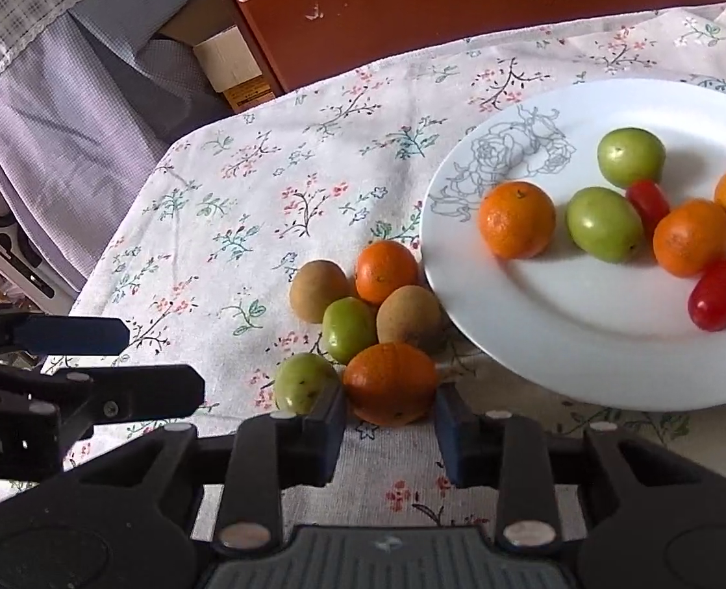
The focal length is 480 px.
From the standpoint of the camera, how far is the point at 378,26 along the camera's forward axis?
1.123ft

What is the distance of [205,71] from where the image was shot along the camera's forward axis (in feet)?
1.754

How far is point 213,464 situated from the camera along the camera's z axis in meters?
0.089

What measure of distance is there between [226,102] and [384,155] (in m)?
0.388

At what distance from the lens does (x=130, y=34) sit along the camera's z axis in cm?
47.4

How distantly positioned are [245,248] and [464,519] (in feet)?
0.691

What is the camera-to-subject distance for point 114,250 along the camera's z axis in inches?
14.19

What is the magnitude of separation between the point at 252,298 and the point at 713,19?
388 mm

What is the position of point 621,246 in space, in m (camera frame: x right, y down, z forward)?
(0.098, -0.018, 0.165)

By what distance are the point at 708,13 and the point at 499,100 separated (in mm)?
197

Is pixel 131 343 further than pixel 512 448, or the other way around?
pixel 131 343

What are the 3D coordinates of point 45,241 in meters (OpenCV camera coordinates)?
(-0.497, -0.078, 0.635)

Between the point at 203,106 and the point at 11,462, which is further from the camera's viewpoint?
the point at 203,106

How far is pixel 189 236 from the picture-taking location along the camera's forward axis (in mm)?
333

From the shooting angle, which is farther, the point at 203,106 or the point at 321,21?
the point at 203,106

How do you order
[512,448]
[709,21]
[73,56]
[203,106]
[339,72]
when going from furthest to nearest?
[203,106] → [73,56] → [339,72] → [709,21] → [512,448]

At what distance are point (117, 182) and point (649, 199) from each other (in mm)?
614

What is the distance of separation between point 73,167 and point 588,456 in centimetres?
66.4

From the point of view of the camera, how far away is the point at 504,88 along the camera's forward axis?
0.291 m

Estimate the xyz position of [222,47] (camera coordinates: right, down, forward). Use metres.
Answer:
(-0.171, -0.292, 0.506)

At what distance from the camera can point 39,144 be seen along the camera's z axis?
51.2cm

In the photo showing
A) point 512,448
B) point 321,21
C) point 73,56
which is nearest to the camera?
point 512,448

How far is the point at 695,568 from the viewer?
0.043 m
